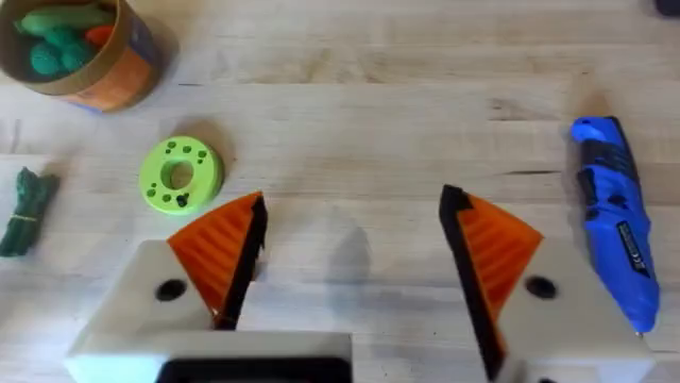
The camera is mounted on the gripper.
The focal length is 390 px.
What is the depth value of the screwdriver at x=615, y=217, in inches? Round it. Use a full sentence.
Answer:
From where the picture was taken, the screwdriver at x=615, y=217 is about 14 inches away.
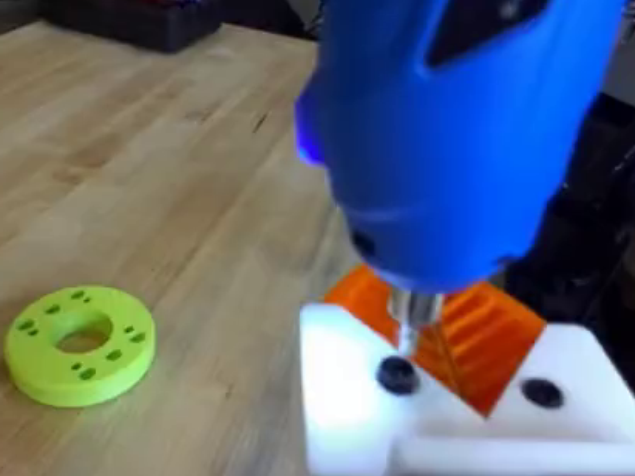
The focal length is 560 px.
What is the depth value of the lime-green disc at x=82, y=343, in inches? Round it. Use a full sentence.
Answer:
From where the picture was taken, the lime-green disc at x=82, y=343 is about 14 inches away.
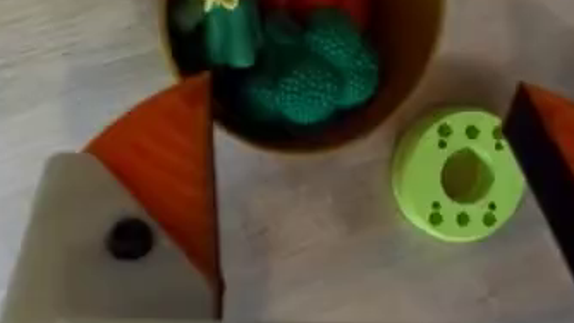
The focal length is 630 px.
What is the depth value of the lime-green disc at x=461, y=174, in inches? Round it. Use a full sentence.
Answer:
From where the picture was taken, the lime-green disc at x=461, y=174 is about 17 inches away.
